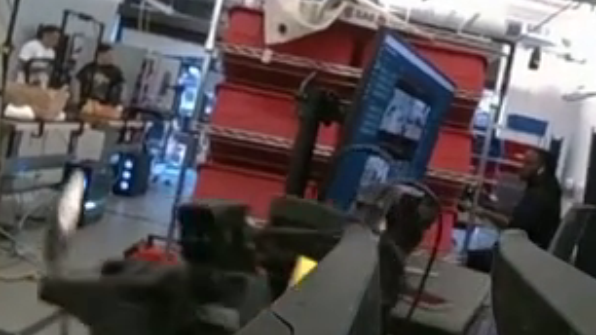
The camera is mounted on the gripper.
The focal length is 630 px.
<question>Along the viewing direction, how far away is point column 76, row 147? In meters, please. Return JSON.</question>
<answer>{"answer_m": 5.18}</answer>
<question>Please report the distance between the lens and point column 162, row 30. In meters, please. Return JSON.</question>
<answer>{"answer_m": 5.49}</answer>
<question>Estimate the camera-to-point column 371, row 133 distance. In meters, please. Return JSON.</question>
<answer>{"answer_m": 1.30}</answer>
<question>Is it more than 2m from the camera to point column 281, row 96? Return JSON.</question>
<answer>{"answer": true}</answer>
